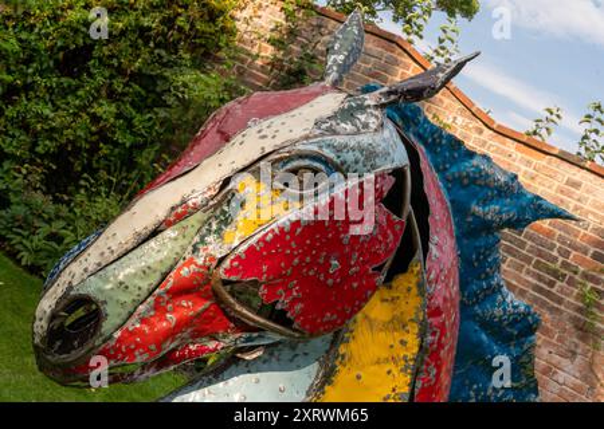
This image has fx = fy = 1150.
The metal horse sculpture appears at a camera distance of 1.97 metres.
